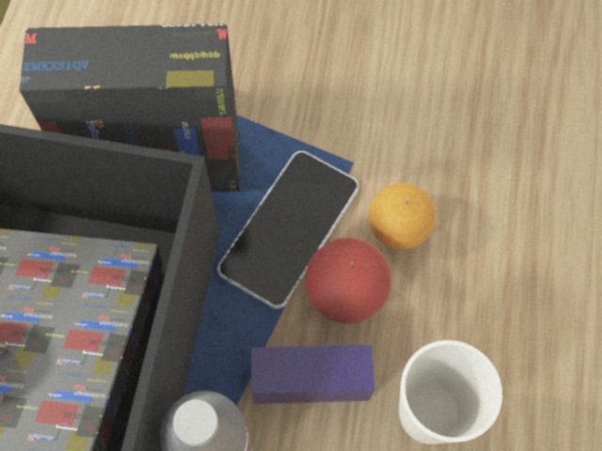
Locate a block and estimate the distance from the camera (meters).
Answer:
(312, 374), 0.709 meters

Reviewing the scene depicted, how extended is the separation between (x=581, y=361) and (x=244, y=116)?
0.421 meters

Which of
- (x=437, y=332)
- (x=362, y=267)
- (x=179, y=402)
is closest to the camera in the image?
(x=179, y=402)

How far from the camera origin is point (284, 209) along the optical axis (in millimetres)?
817

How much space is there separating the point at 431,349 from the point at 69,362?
0.293m

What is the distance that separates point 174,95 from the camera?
65.6 cm

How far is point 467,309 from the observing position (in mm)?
789

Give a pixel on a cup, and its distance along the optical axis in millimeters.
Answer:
(449,394), 753 millimeters

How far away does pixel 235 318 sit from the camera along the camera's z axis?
78.1 cm

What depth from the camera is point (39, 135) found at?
661 millimetres

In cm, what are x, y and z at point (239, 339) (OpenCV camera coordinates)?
(-5.9, 10.9, 77.3)

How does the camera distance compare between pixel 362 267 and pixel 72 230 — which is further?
pixel 72 230

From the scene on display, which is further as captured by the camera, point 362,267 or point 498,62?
point 498,62

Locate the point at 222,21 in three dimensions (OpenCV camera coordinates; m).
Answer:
(-0.088, -0.230, 0.913)

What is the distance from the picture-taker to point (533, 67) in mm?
897

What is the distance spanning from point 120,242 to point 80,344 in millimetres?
106

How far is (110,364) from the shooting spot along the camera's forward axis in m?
0.642

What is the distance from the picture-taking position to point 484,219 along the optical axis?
826 mm

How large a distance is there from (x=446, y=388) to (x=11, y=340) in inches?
15.14
